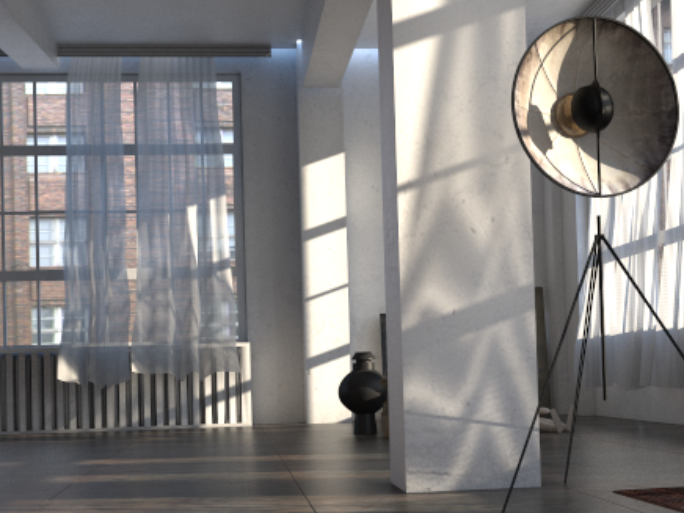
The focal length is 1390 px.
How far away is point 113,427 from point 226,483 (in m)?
7.75

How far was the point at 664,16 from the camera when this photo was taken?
39.3 feet

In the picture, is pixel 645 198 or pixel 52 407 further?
pixel 52 407

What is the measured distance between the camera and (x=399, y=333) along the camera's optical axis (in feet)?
19.7

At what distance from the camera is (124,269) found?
14346 millimetres

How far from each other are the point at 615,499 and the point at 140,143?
1003 centimetres

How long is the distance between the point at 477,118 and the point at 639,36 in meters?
0.81

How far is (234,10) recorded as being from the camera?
43.7 ft

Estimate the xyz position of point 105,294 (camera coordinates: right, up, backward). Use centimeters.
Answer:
(-240, -39, -1433)

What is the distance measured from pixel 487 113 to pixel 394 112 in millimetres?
402

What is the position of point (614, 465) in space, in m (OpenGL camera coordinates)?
(1.40, -1.07, -7.02)

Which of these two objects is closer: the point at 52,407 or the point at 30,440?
the point at 30,440

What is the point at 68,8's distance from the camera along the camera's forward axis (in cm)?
1316

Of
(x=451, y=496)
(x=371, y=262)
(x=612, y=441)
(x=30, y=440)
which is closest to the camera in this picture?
(x=451, y=496)

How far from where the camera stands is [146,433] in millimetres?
13166

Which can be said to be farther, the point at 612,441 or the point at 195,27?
the point at 195,27

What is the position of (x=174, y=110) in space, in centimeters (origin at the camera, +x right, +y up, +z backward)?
(-173, 151, -1467)

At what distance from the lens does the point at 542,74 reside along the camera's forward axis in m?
5.60

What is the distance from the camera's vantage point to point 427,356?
19.4 ft

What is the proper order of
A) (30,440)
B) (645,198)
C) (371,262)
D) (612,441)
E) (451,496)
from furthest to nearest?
(371,262) → (30,440) → (645,198) → (612,441) → (451,496)

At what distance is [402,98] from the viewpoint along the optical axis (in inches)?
236

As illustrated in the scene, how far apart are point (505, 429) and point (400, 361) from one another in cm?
54

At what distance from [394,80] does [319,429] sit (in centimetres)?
729
